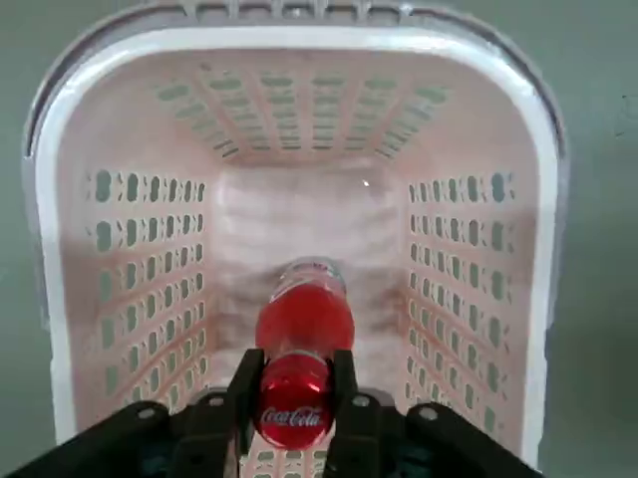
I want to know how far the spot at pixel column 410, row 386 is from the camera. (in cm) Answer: About 30.1cm from the camera.
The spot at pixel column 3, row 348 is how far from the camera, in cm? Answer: The depth is 31.5cm.
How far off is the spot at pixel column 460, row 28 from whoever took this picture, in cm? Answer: The camera is 13.2cm from the spot at pixel column 460, row 28.
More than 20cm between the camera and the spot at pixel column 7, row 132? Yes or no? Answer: Yes.
